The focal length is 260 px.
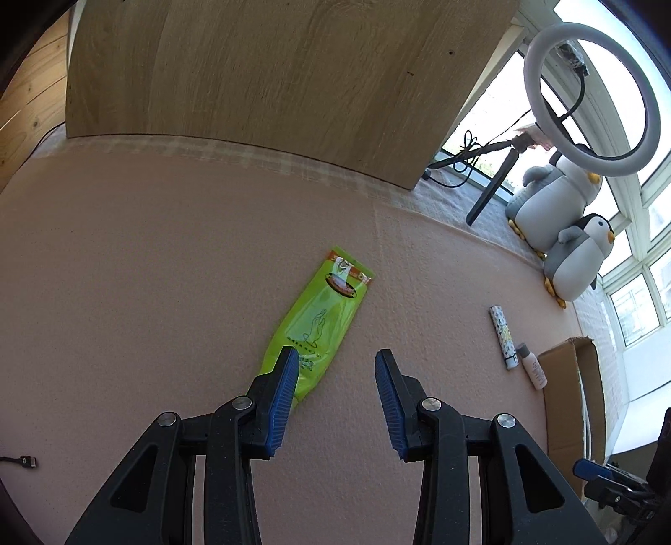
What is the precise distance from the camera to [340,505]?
0.131 meters

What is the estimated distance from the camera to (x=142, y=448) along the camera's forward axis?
0.155 ft

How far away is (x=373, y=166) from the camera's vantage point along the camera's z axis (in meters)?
0.314

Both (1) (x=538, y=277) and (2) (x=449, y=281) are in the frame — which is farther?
(1) (x=538, y=277)

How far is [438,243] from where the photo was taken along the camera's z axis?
30.7 cm

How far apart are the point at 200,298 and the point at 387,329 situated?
0.499 ft

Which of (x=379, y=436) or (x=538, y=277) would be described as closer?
(x=379, y=436)

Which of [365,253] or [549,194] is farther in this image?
[549,194]

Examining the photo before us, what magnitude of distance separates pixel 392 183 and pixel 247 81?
0.236 metres

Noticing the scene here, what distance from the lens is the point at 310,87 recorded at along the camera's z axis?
224 millimetres

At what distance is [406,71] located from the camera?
0.211 metres

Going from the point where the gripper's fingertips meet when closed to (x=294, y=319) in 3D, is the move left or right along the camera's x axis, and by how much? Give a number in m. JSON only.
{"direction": "left", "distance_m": 0.029}

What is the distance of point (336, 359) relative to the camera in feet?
0.612

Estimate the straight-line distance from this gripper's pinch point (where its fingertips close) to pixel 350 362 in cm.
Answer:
6.4

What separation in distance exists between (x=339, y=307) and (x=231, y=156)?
0.213 m

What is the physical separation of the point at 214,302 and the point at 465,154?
43.9cm

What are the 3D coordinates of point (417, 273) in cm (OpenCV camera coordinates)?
(8.4, -1.3, 26.4)

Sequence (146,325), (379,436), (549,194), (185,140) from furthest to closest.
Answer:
(549,194), (185,140), (379,436), (146,325)

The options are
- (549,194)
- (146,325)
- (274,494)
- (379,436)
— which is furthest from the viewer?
(549,194)

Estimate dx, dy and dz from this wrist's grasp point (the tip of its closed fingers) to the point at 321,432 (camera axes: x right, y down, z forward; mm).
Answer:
(-10, 64, 25)

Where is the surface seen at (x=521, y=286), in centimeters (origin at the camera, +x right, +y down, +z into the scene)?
(31.0, 0.0, 35.6)

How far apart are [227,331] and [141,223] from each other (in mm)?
130

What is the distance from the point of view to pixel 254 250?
20.6cm

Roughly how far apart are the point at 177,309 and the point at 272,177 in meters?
0.171

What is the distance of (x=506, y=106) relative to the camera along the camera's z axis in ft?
1.010

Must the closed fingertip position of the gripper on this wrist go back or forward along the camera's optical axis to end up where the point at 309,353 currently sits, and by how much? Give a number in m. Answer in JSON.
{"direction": "forward", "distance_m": 0.035}

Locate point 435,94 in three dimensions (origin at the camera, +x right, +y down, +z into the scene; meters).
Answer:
(0.119, -0.233, 0.233)
